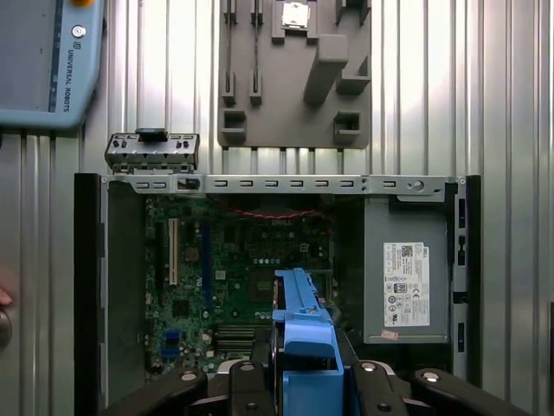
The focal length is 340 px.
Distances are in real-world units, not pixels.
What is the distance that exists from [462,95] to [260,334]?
483mm

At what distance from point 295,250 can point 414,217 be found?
179 mm

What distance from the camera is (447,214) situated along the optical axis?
1.031 feet

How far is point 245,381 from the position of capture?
102 mm

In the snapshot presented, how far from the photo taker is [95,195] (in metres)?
0.30

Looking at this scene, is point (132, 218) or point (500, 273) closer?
point (132, 218)

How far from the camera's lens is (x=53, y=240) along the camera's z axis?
1.542 feet

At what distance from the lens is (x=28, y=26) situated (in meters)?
0.44

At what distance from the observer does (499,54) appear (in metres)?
0.48

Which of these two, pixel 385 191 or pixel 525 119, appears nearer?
pixel 385 191

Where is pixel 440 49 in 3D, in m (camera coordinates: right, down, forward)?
(0.233, -0.232, 0.479)

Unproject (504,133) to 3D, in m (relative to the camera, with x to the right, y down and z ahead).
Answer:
(0.323, -0.115, 0.480)

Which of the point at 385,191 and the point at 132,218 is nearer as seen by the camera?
the point at 385,191

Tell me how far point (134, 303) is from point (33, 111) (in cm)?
28.1

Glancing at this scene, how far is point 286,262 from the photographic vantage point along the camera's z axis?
0.46m

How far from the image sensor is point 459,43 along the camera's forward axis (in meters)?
0.48

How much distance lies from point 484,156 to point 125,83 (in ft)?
1.67
